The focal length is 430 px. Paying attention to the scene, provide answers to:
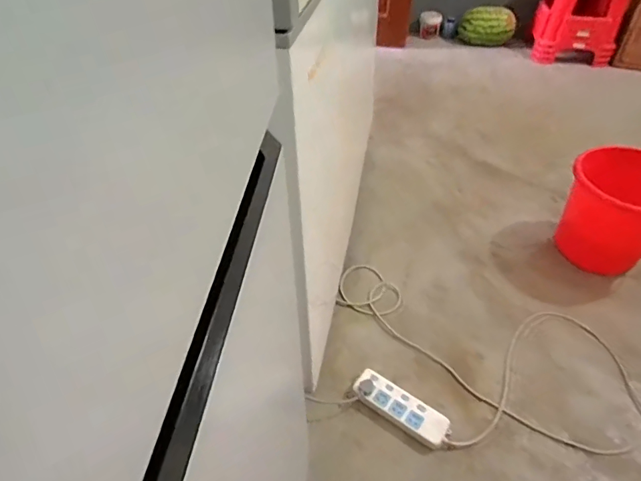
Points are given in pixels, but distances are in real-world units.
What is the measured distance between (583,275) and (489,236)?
0.942 feet

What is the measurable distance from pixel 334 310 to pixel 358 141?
60.6 cm

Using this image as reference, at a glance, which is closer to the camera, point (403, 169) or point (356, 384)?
point (356, 384)

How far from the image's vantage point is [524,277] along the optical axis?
1313mm

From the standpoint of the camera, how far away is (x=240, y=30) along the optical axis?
34.9cm

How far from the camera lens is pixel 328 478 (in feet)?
2.91

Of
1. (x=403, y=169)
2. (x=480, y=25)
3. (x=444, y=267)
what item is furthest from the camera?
(x=480, y=25)

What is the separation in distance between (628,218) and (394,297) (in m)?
0.61

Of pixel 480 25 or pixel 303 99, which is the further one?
pixel 480 25

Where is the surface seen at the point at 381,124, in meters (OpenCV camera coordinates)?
(0.262, -0.494, 1.845)

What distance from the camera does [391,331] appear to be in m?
1.17

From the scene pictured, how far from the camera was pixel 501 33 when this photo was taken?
94.25 inches

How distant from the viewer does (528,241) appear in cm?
134.3

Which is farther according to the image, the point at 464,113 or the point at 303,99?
the point at 464,113

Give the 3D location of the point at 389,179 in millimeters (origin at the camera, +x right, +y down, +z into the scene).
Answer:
(268, -237, 1688)

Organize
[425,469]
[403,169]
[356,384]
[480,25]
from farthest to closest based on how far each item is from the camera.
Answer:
[480,25], [403,169], [356,384], [425,469]

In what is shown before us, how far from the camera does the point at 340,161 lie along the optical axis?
1.32 metres

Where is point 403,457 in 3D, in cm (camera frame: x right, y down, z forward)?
(17.7, 46.3, 92.3)

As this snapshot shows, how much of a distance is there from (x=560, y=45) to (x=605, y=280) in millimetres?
1647

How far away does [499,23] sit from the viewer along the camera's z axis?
2396 millimetres

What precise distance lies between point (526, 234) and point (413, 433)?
74.3 cm

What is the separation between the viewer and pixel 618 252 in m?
1.17

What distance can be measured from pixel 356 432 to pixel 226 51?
0.85 meters
